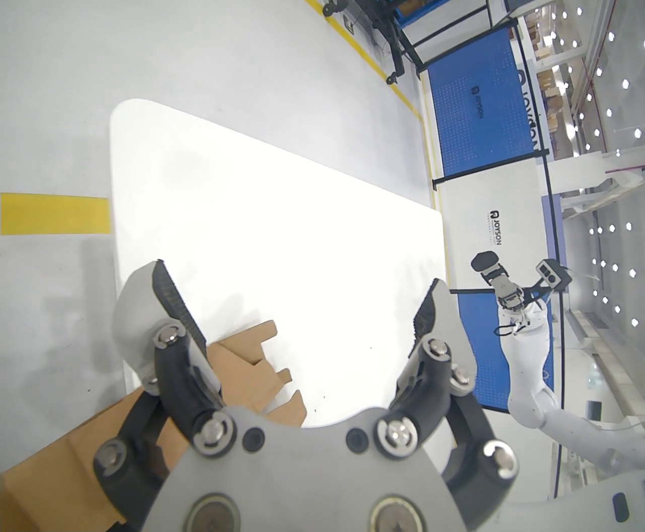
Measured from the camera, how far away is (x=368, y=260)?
0.458 meters

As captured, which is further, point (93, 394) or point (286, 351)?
point (93, 394)

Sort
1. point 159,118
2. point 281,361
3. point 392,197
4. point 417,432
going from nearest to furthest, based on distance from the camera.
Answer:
point 417,432, point 159,118, point 281,361, point 392,197

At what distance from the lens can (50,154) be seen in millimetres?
559

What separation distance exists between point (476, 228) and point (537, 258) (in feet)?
2.262

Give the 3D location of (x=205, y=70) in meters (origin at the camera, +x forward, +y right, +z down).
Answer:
(0.889, -0.398, -0.773)

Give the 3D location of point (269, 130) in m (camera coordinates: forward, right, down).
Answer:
(1.110, -0.182, -0.653)

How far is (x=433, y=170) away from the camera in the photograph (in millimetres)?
3138

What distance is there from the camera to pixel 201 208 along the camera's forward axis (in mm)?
216

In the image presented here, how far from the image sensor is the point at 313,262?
325 mm

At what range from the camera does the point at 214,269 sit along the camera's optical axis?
8.67 inches

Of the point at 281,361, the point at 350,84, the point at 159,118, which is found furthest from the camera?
the point at 350,84

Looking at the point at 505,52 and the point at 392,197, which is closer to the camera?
the point at 392,197

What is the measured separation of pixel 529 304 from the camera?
56.6 centimetres

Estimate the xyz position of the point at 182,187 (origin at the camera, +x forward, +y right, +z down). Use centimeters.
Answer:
(20.7, -10.9, -7.2)

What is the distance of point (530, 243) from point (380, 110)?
2.116 meters

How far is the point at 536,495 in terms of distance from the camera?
2.359 m

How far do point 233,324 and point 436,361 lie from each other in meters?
0.187

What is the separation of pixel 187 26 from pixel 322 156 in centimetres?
82.2

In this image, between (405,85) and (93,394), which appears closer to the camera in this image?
(93,394)

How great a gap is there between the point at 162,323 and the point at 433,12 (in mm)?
3748

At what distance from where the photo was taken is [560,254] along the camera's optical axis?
2.316 m

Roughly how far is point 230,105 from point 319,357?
3.530ft
